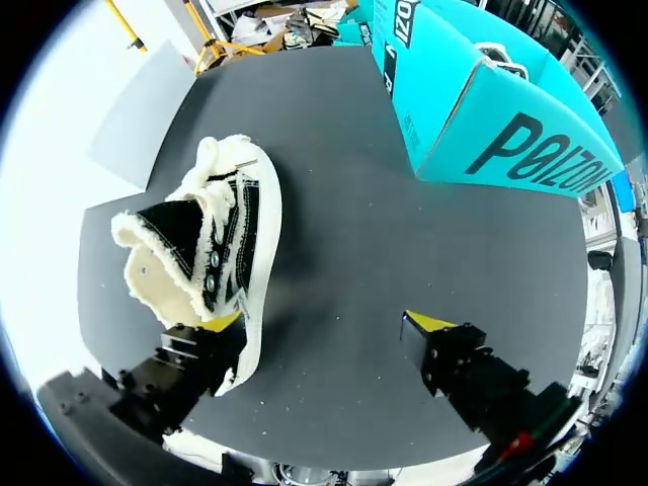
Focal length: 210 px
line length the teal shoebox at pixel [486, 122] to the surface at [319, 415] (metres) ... 0.31
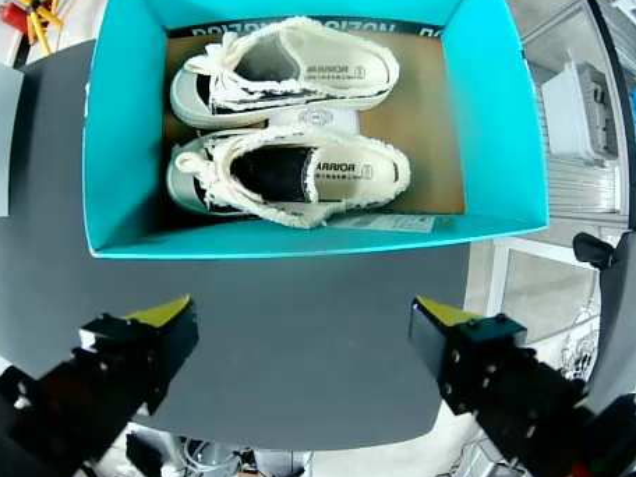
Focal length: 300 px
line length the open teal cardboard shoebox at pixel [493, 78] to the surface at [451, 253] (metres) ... 0.22
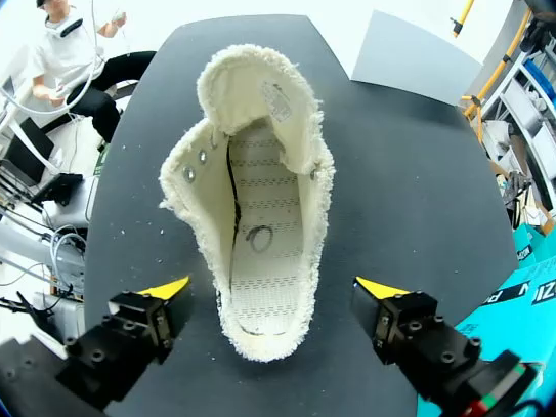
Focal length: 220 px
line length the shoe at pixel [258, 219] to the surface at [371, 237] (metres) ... 0.11
